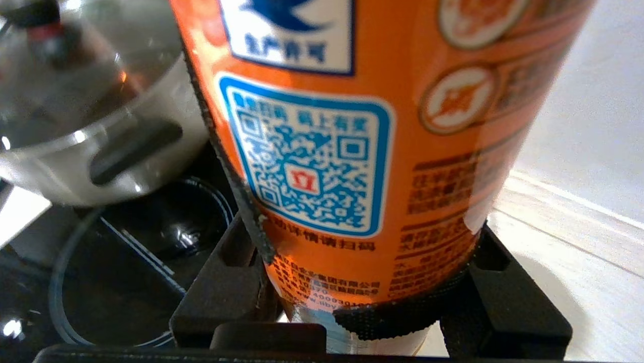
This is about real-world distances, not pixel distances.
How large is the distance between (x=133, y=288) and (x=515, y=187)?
39.6cm

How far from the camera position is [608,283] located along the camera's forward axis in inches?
10.86

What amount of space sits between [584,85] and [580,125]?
0.039 meters

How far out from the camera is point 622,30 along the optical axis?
0.212 meters

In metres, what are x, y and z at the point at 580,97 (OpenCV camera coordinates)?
(0.203, -0.066, 0.256)

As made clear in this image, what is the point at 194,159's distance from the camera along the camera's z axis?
1.276 ft

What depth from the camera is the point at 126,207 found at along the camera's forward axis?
0.374m

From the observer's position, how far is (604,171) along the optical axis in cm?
28.4

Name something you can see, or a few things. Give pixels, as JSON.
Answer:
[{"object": "steel pot", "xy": [74, 115]}, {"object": "orange labelled bottle", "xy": [353, 124]}]

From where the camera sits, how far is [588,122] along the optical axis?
0.265 m

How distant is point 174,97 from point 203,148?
88 mm

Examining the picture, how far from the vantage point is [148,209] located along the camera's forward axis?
14.56 inches

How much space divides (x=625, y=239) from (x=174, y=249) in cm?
42.9

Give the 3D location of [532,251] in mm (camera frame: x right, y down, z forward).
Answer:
(193, 64, 298)

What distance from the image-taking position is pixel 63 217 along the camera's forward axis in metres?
0.380
